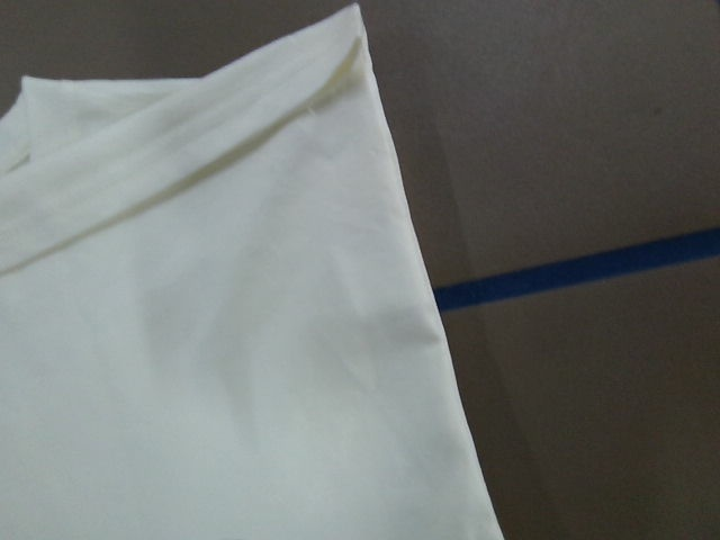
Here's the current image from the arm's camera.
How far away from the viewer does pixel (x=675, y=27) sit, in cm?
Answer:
I'd say 19.1 cm.
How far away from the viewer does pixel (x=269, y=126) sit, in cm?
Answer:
I'd say 21.7 cm.
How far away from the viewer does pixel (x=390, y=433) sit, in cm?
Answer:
I'd say 20.4 cm.
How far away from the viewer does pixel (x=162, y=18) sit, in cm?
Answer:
I'd say 23.9 cm.
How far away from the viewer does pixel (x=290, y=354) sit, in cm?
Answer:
I'd say 21.3 cm.
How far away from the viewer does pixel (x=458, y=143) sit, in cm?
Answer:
I'd say 20.7 cm.
